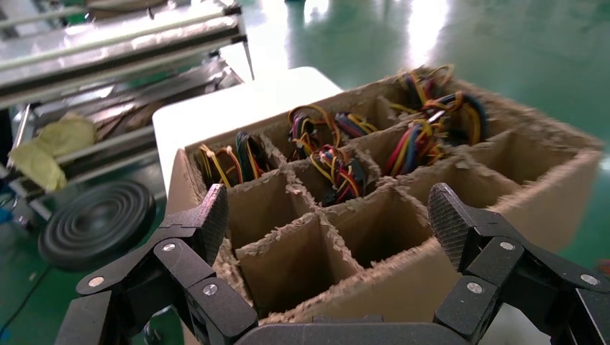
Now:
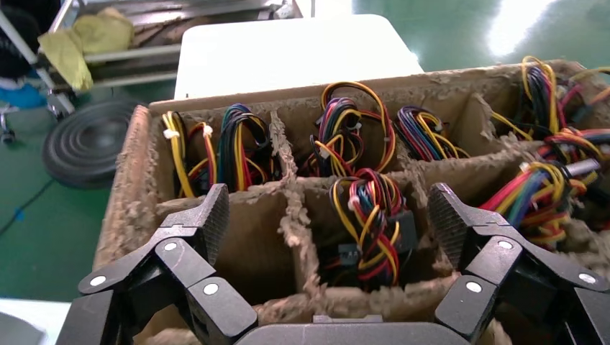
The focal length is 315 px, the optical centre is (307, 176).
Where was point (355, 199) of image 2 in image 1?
[323, 155]
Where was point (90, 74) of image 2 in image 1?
[64, 173]
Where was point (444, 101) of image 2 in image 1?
[362, 105]
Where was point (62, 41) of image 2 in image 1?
[31, 150]
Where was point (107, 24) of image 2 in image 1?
[70, 126]
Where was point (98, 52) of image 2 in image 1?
[67, 152]
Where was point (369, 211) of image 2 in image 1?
[332, 159]
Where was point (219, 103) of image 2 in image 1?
[227, 136]
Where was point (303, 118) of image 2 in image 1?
[279, 135]
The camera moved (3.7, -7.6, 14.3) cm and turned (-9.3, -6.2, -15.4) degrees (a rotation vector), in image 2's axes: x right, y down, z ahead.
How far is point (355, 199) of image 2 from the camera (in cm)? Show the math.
Same point in image 1: (323, 155)
Lens distortion: small
With the camera's turn undone = (323, 155) rotated by (9.3, 6.2, 15.4) degrees = (370, 113)
Shift in y = 113 − 199 = -86 px
Pixels from centre = 113 − 176 = -63 px
Depth = (focal length × move down − pixels from centre × move ahead) / shift = (315 × (-7.6) − (-63) × 14.3) / (-86) = (-2394 − (-900.9)) / (-86) = -1493.1 / (-86) = 17.4 cm
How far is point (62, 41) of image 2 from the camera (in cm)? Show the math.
Same point in image 1: (31, 150)
Lens distortion: small
With the camera's turn undone = (31, 150) rotated by (9.3, 6.2, 15.4) degrees = (98, 36)
Shift in x = 98 − 62 = 36 px
Pixels from centre = 98 − 307 = -209 px
Depth = (focal length × move right − pixels from centre × move ahead) / shift = (315 × 3.7 − (-209) × 14.3) / 36 = (1165.5 − (-2988.7)) / 36 = 4154.2 / 36 = 115.4 cm
